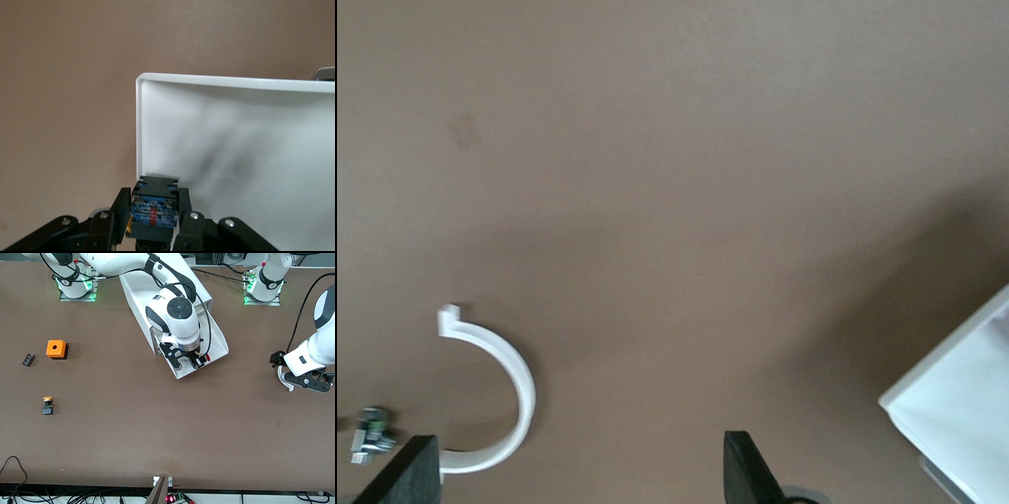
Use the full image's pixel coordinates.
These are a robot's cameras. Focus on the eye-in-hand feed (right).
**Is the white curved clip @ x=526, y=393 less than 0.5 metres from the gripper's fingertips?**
Yes

